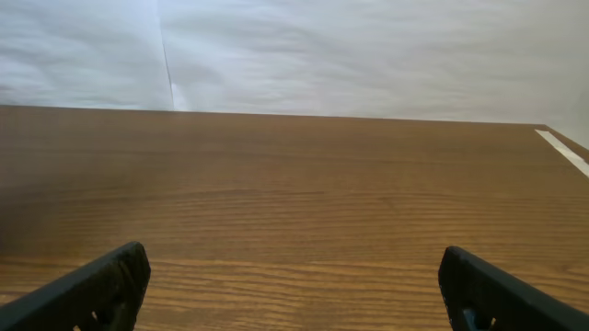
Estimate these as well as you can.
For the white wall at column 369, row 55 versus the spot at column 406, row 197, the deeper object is the white wall at column 369, row 55.
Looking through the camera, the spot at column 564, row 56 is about 582 millimetres away.
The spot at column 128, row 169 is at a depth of 444 millimetres.
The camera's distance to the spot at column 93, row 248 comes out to 316 millimetres.
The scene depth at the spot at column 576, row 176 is 481 millimetres.
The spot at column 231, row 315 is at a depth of 261 millimetres.
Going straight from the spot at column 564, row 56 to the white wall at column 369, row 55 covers 381 millimetres.
